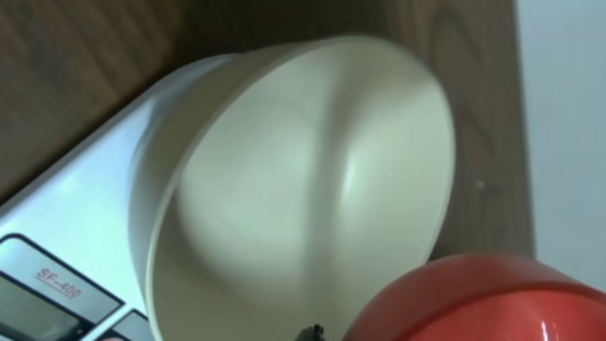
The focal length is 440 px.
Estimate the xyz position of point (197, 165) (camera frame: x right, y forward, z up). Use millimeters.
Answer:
(-48, 211, 2)

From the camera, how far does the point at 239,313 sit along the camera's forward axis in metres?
0.229

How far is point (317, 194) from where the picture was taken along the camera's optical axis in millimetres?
267

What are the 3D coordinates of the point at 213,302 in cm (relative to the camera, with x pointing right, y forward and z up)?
(-4.4, 21.9, -6.5)

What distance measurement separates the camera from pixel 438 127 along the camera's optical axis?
22.0 cm

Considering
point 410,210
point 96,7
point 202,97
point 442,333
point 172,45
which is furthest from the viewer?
point 410,210

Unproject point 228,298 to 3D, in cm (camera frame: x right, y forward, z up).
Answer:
(-3.8, 23.2, -6.7)

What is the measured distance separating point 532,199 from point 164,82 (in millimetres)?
544

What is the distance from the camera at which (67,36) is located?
20.1 cm

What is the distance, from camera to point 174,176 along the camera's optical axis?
0.439ft

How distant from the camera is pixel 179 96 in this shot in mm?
198

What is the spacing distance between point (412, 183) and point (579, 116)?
30.2 centimetres

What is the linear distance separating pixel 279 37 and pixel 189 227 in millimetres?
121

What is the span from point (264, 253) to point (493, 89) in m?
0.304

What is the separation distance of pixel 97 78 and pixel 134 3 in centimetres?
3.8

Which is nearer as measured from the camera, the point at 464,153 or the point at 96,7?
the point at 96,7

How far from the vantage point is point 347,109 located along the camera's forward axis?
24.1 cm

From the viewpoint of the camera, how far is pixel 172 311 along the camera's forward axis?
179 millimetres

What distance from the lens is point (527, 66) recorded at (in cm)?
44.5

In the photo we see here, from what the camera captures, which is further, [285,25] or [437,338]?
[285,25]

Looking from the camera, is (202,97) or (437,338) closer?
(437,338)

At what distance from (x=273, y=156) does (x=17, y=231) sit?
0.385ft

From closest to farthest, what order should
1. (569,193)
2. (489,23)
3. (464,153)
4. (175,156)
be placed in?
1. (175,156)
2. (489,23)
3. (464,153)
4. (569,193)
